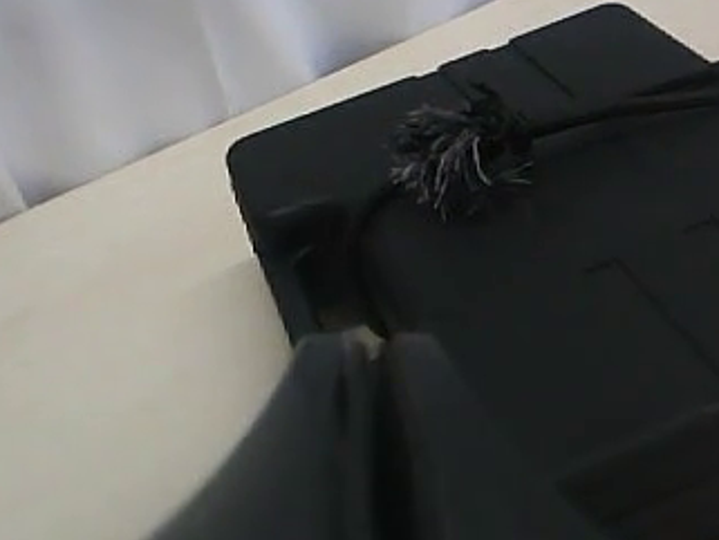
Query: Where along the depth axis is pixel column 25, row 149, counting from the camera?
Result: 0.678 m
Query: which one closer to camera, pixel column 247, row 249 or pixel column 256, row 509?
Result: pixel column 256, row 509
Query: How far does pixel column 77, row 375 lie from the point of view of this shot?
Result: 0.526 m
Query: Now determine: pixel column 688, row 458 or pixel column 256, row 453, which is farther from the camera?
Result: pixel column 688, row 458
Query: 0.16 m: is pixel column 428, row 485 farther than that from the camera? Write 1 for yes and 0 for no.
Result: 0
